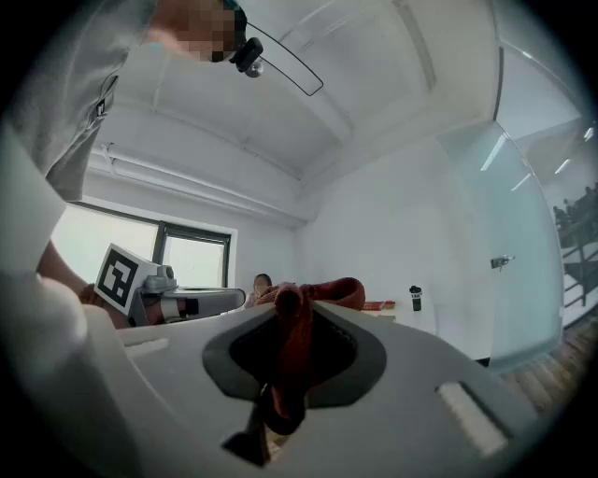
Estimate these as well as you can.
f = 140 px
**Question:** Depth estimate for pixel (220,184), please.
**Answer:** 4.0 feet

**Question:** What's the z-distance of the cloth at (297,345) from the camera?
**Answer:** 0.3 feet

**Question:** Does pixel (324,205) sit beyond the 10 feet mark from the camera? True or false?
**Answer:** false

**Question:** Find the distance between pixel (223,156) and the camera.
**Answer:** 5.6 feet

**Question:** Where along the depth axis is pixel (370,190), counting from the camera?
**Answer:** 5.3 feet

**Question:** I need to know: is pixel (191,208) nearer the camera than pixel (263,139) is? True or false?
**Answer:** true

**Question:** What's the distance from my viewpoint to pixel (297,165)?
**Answer:** 8.4 feet

